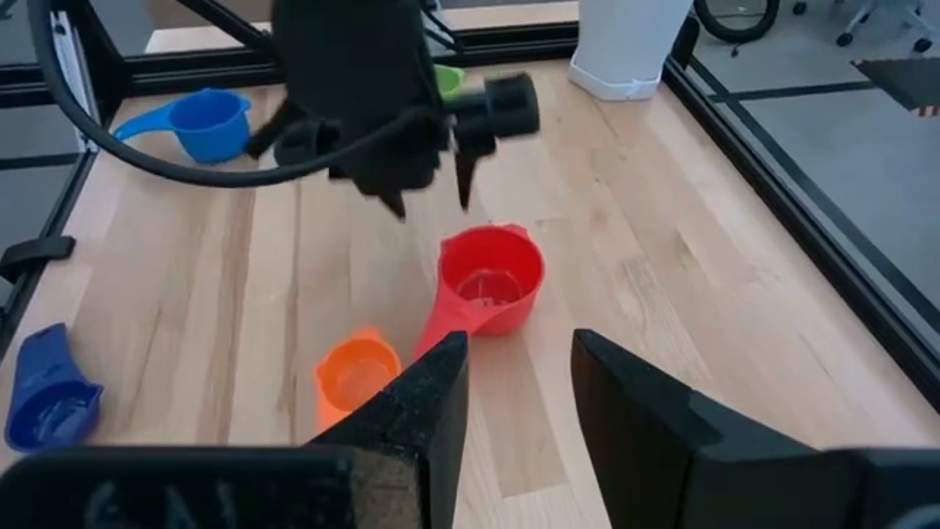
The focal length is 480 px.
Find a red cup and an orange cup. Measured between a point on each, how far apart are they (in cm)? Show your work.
Red cup: at (491, 265), depth ≈ 42.5 cm
Orange cup: at (360, 366), depth ≈ 36.3 cm
Difference across the image ≈ 12.9 cm
Depth difference = 42.5 − 36.3 = 6.2 cm
Distance = √(difference across the image² + depth difference²) = √(12.9² + 6.2²) = 14.3 cm
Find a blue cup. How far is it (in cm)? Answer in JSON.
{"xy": [207, 119], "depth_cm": 54.1}
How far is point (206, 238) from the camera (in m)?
0.46
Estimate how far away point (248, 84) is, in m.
0.62
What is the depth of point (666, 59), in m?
0.66
